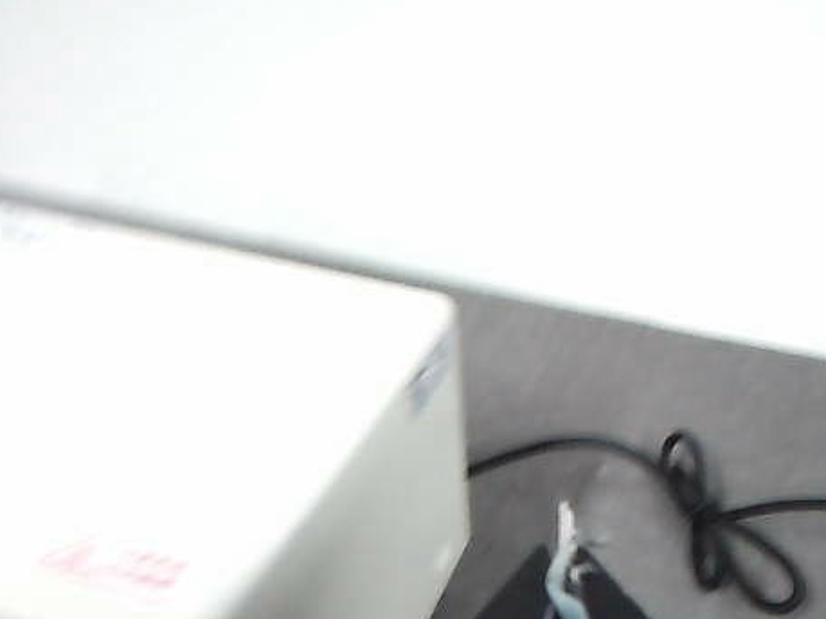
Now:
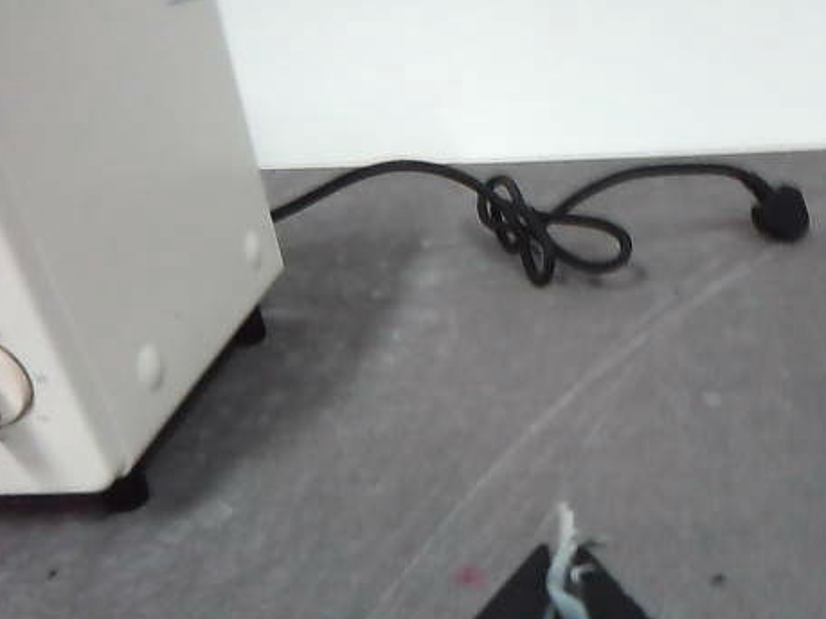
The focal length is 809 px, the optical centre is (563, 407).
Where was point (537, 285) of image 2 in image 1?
[701, 586]
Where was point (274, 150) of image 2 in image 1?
[476, 277]
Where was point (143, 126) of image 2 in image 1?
[372, 565]
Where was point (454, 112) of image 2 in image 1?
[656, 284]
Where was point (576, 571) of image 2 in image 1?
on the gripper
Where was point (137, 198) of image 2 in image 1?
out of view
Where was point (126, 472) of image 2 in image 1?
out of view
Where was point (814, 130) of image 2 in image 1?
out of view
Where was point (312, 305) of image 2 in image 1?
[486, 559]
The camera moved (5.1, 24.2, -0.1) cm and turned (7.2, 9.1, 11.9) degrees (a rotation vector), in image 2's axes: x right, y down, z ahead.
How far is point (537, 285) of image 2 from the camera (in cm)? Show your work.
Match in image 1: (701, 586)
Lens distortion: small
With the camera's turn undone = (701, 586) rotated by (-7.2, -9.1, -11.9) degrees = (619, 671)
Parallax in y = 671 - 285 = 386 px
Pixels from centre = 671 - 407 = 264 px
Depth = (focal length * move down - pixels from centre * move ahead) / parallax = (809 * 24.2 - 264 * (-0.1)) / 386 = (19577.8 - (-26.4)) / 386 = 19604.2 / 386 = 50.8 cm
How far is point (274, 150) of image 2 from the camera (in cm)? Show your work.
Match in image 1: (476, 277)
Lens distortion: small
With the camera's turn undone = (476, 277) rotated by (-7.2, -9.1, -11.9) degrees = (330, 411)
Parallax in y = 411 - 150 = 261 px
Pixels from centre = 411 - 407 = 4 px
Depth = (focal length * move down - pixels from centre * move ahead) / parallax = (809 * 24.2 - 4 * (-0.1)) / 261 = (19577.8 - (-0.4)) / 261 = 19578.2 / 261 = 75.0 cm
